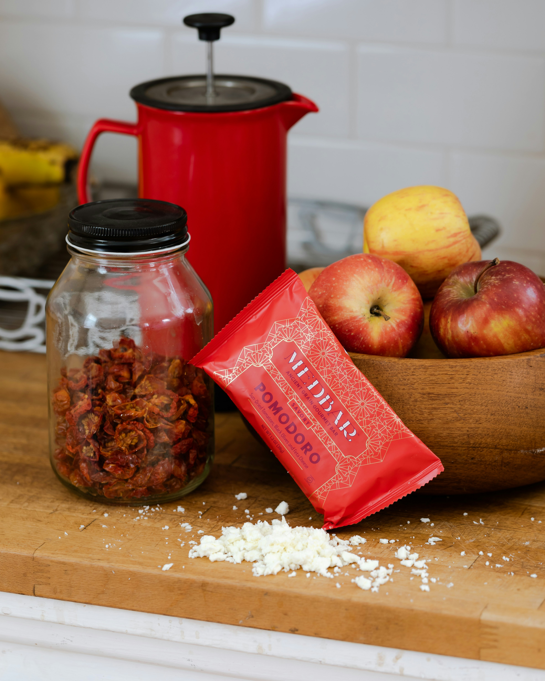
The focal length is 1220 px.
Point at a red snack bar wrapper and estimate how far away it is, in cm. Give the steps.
Location: (315, 406)
Edge pixels: (240, 312), (391, 502)
Apparent span = √((391 - 240)² + (502 - 312)²) = 243 px
Actual span ≈ 13.5 cm
Distance = focal length · actual span / apparent span = 1220 · 13.5 / 243 = 67.8 cm
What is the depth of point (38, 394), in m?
0.872
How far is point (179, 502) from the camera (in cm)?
71.9
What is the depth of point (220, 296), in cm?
81.4
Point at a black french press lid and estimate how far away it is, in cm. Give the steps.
Location: (210, 82)
Edge pixels: (133, 88), (291, 90)
Apparent span = √((291 - 133)² + (90 - 88)²) = 158 px
Actual span ≈ 10.3 cm
Distance = focal length · actual span / apparent span = 1220 · 10.3 / 158 = 79.5 cm
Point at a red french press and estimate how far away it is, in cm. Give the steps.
Location: (217, 169)
Edge pixels: (184, 19), (249, 299)
Apparent span = √((249 - 184)² + (299 - 19)²) = 287 px
Actual span ≈ 18.8 cm
Distance = focal length · actual span / apparent span = 1220 · 18.8 / 287 = 79.9 cm
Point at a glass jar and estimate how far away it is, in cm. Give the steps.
Location: (129, 356)
Edge pixels: (125, 201), (133, 503)
Apparent span = √((133 - 125)² + (503 - 201)²) = 302 px
Actual span ≈ 17.3 cm
Distance = focal length · actual span / apparent span = 1220 · 17.3 / 302 = 69.9 cm
